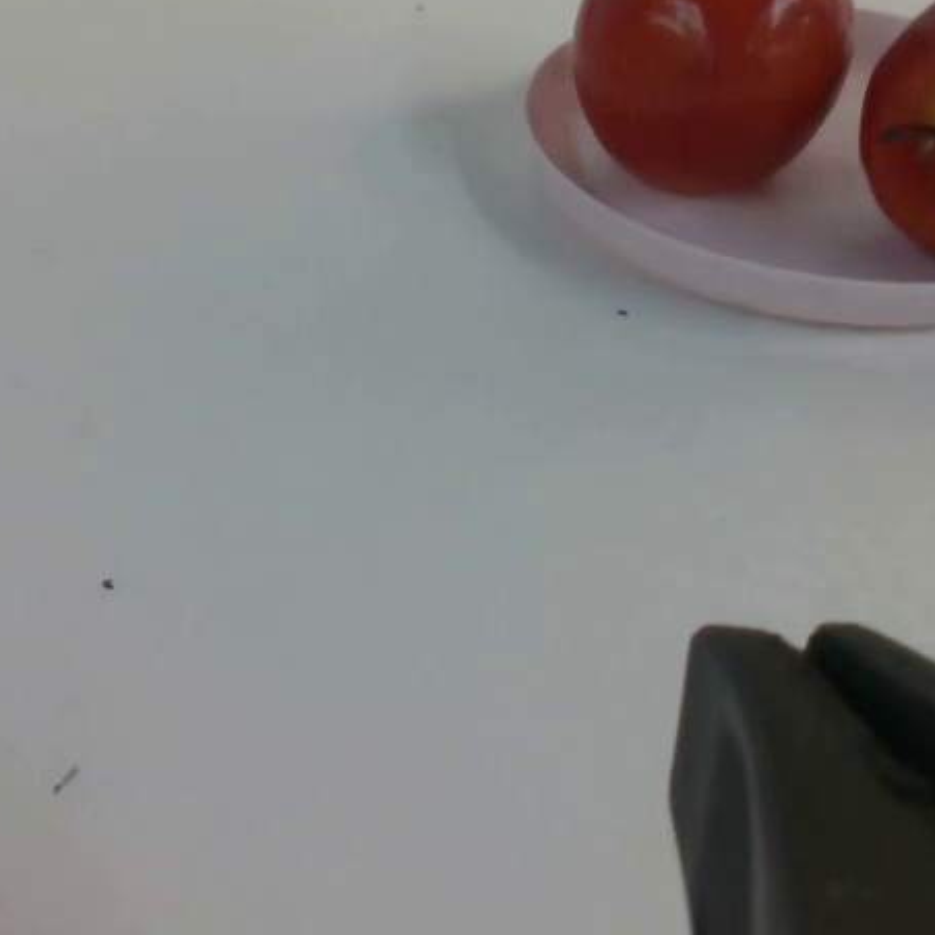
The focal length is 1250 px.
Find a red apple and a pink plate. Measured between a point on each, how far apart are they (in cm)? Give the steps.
Red apple: at (917, 129), depth ≈ 33.3 cm
Pink plate: at (801, 247), depth ≈ 37.2 cm
Gap in the image plane ≈ 2.9 cm
Depth gap = 37.2 − 33.3 = 3.9 cm
Distance = √(gap in the image plane² + depth gap²) = √(2.9² + 3.9²) = 4.9 cm
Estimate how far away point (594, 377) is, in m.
0.33
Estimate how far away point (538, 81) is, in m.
0.42
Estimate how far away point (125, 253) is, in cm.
38.6
